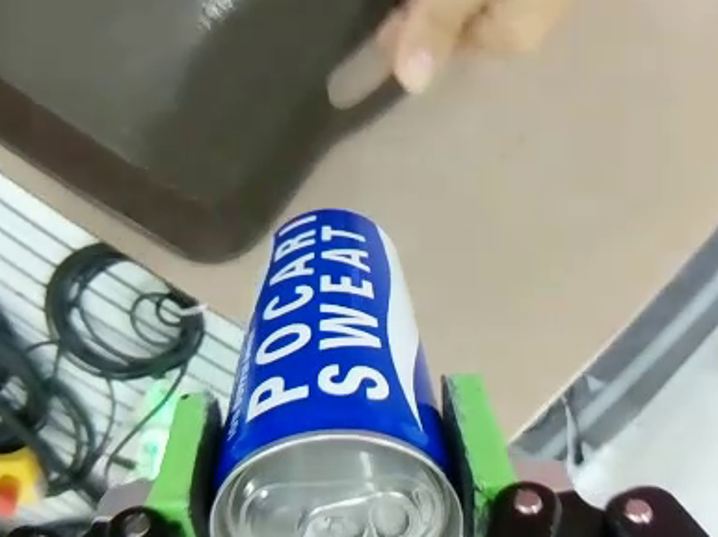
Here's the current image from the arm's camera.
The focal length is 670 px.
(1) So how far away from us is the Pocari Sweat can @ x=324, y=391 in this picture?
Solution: The depth is 126 mm.
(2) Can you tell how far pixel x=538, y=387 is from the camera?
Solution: Around 668 mm.
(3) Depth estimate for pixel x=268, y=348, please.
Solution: Estimated at 148 mm.
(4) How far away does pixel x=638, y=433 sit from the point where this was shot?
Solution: Around 1806 mm.
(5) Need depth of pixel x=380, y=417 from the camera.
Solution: Depth: 121 mm.
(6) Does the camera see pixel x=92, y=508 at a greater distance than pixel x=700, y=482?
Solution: no
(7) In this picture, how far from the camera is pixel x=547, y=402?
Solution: 677 mm, roughly.
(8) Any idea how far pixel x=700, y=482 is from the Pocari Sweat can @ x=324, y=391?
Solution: Roughly 1724 mm.
